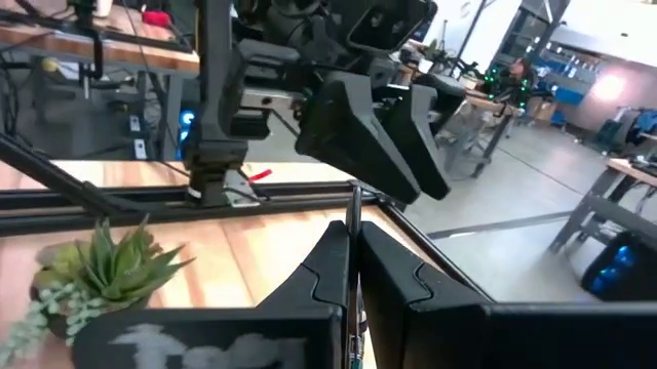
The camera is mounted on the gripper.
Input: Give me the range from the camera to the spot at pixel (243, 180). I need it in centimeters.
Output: The camera is 57.7 centimeters from the spot at pixel (243, 180).
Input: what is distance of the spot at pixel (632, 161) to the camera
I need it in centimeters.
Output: 235.9 centimeters from the camera.
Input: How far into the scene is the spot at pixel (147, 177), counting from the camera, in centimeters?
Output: Roughly 57.7 centimeters from the viewpoint.
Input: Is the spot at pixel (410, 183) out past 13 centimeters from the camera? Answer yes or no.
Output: yes
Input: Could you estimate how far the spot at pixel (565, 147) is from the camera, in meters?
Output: Roughly 5.032 meters.
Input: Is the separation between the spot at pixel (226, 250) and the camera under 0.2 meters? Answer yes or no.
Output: no
